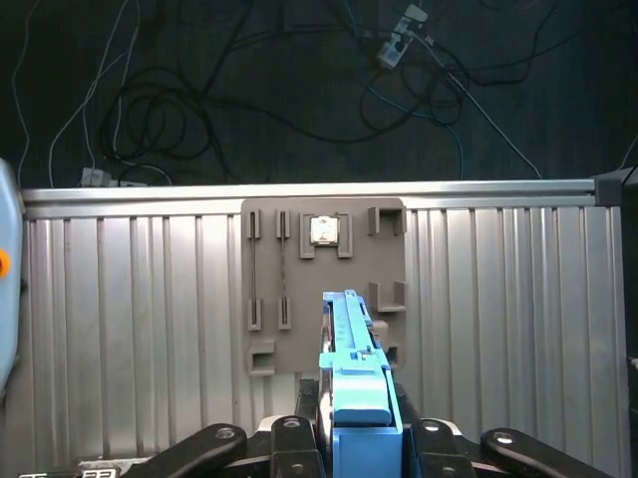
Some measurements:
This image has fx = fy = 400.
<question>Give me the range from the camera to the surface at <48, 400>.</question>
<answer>47.7 centimeters</answer>
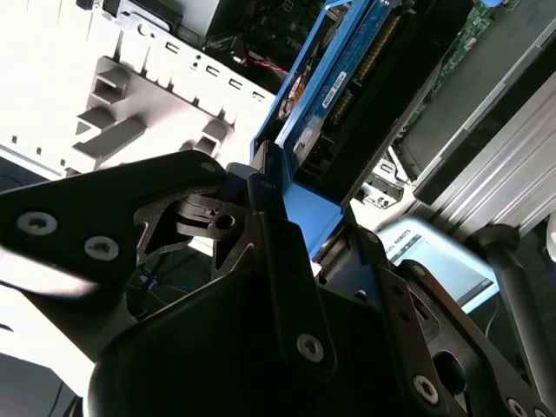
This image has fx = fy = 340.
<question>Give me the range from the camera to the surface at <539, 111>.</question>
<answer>44.4 centimeters</answer>
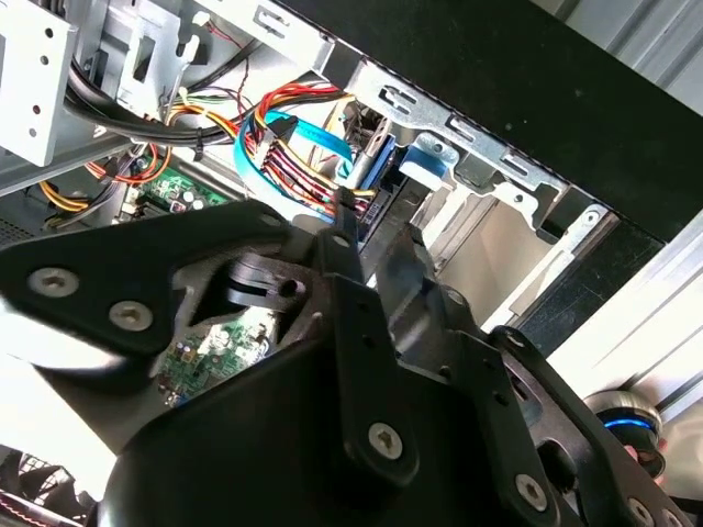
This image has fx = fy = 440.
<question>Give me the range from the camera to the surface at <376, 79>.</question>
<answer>14.1 centimeters</answer>
